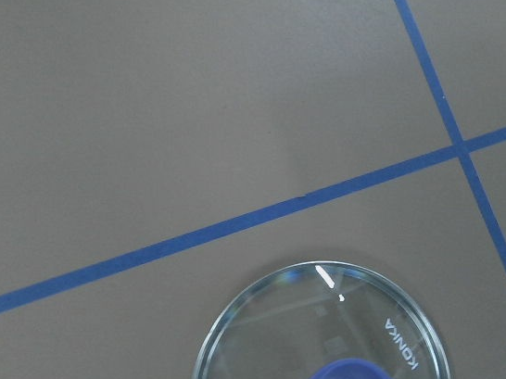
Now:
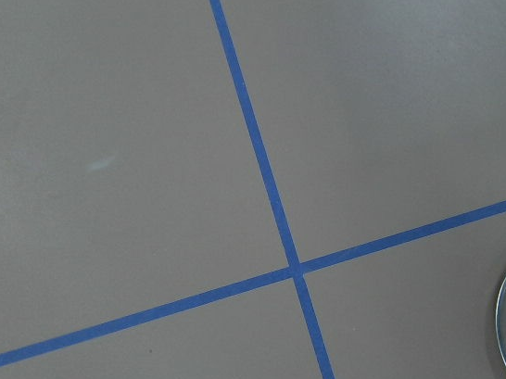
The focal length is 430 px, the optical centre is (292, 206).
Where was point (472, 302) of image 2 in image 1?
[170, 371]
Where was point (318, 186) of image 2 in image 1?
out of view
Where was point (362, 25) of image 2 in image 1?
out of view
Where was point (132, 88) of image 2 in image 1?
out of view
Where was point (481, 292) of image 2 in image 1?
[185, 355]
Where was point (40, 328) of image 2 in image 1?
out of view
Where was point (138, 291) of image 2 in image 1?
out of view
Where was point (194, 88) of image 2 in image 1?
out of view
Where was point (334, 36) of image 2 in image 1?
out of view
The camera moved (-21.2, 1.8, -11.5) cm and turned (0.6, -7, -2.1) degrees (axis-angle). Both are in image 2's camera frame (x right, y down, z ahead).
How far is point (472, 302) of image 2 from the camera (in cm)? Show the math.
In image 1: (170, 371)
Lens distortion: small
With the camera's turn undone = (170, 371) rotated by (-0.6, 7, 2.1) degrees = (219, 368)
Shift in x = 219 - 472 = -253 px
Pixels from centre = 219 - 292 = -73 px
Depth = (focal length * move right - pixels from centre * move ahead) / shift = (430 * (-21.2) - (-73) * (-11.5)) / (-253) = (-9116 - 839.5) / (-253) = -9955.5 / (-253) = 39.3 cm
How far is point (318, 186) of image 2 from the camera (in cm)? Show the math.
In image 1: out of view, so can't triangulate
Depth by eye ≈ 40.3 cm
